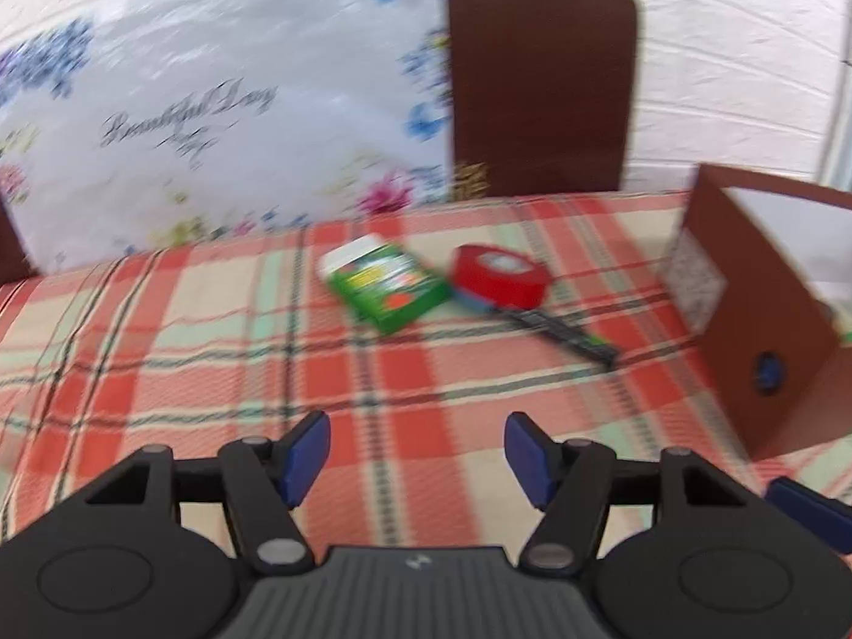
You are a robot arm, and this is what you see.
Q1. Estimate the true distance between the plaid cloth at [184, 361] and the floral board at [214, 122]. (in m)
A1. Roughly 0.201 meters.

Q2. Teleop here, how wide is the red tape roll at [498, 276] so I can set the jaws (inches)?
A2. Somewhere near 2.3 inches.

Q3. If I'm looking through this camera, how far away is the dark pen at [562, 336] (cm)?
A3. Around 27.0 centimeters.

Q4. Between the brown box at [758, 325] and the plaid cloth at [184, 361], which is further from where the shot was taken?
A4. The plaid cloth.

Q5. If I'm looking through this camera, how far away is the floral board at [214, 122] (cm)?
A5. The camera is 33.0 centimeters from the floral board at [214, 122].

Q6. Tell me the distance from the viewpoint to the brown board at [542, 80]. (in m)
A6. Its depth is about 0.359 meters.

